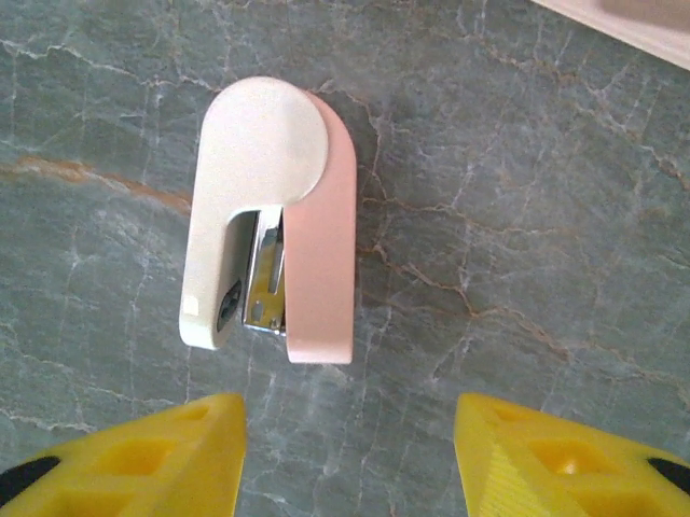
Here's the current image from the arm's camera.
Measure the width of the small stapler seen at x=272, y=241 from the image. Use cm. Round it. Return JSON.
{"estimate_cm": 3}
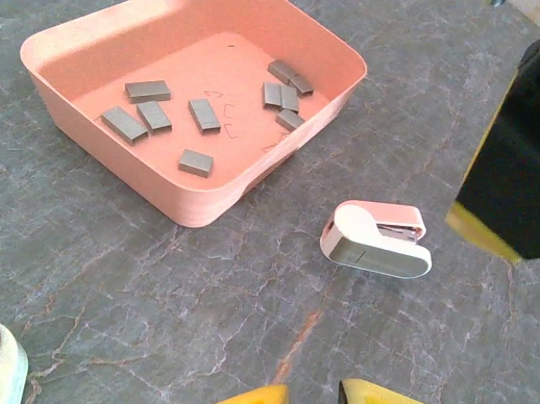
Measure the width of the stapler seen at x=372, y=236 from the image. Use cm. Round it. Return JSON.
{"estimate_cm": 5}
